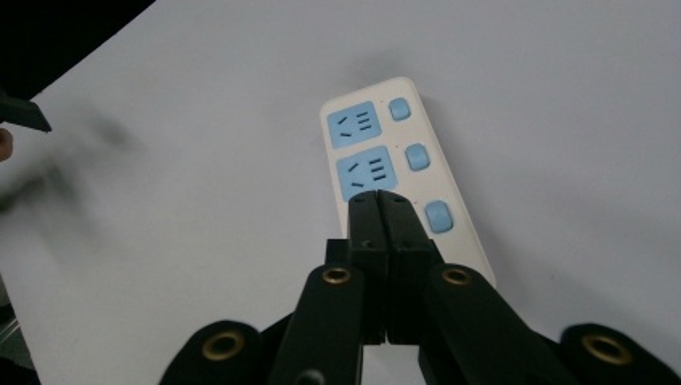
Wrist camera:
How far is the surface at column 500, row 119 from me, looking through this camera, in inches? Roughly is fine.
9 in
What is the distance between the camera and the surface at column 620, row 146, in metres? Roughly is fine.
0.21 m
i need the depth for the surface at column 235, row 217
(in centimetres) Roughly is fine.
27 cm
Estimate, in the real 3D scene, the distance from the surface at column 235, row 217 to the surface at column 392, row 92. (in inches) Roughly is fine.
6 in
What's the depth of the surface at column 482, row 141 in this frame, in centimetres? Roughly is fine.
24 cm
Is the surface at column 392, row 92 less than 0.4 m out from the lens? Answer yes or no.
Yes
